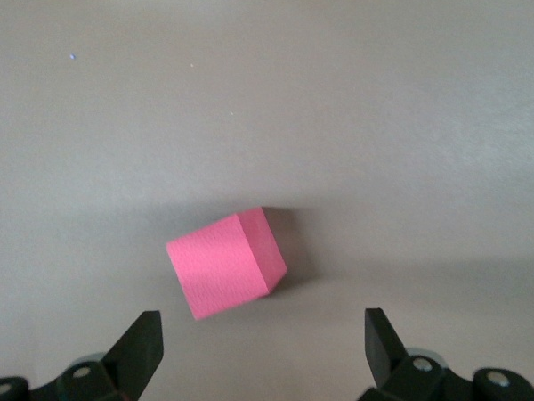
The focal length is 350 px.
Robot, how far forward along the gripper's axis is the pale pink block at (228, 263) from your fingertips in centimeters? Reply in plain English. Approximately 7.7cm.
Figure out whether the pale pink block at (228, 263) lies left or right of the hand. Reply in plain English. Pretty sure it's left.
